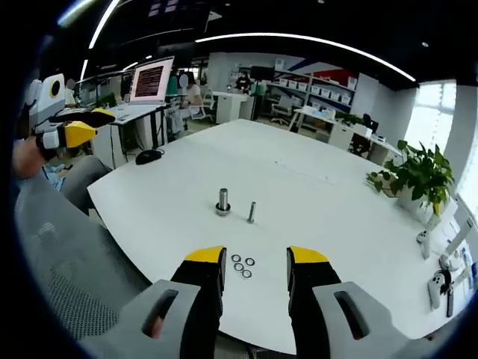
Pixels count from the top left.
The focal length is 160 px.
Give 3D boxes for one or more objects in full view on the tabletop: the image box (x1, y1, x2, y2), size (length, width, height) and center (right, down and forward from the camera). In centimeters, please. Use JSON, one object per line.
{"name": "large silver bolt", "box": [216, 188, 231, 216], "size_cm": [3.1, 1.9, 6.6], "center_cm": [-3.4, 5.7, 35.7]}

